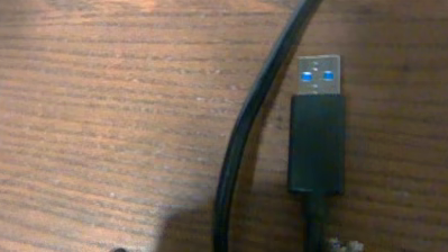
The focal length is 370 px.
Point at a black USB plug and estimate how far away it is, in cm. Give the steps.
Location: (317, 151)
Opposite edges: (290, 124), (344, 125)
Size in pixels = √((344 - 290)² + (125 - 124)²) = 54 px
True size ≈ 1.4 cm
Distance from the camera = focal length × true size / size in pixels = 370 × 1.4 / 54 = 9.6 cm
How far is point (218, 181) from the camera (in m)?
0.110
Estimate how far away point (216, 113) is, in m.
0.115
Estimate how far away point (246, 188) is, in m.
0.108
